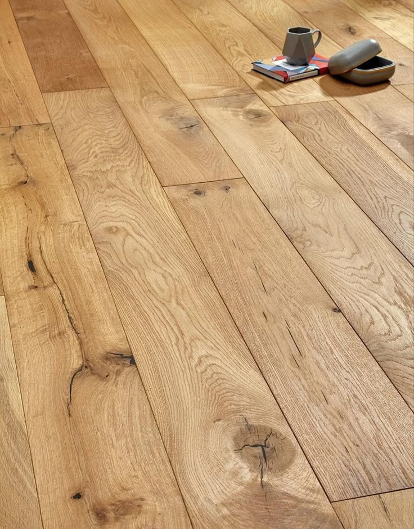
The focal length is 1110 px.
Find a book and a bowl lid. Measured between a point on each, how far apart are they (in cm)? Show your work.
Book: at (290, 70), depth ≈ 287.2 cm
Bowl lid: at (353, 56), depth ≈ 281.5 cm
Offset in the image plane ≈ 15.7 cm
Depth offset = 287.2 - 281.5 = 5.7 cm
Total distance = sqrt(offset in the image plane^2 + depth offset^2) = sqrt(15.7^2 + 5.7^2) = 16.7 cm
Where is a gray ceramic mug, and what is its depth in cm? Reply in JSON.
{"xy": [300, 45], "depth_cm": 284.5}
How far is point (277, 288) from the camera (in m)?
2.164
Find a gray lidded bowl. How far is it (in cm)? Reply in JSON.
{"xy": [361, 63], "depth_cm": 283.7}
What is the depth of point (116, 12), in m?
3.272
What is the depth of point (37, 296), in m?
2.125
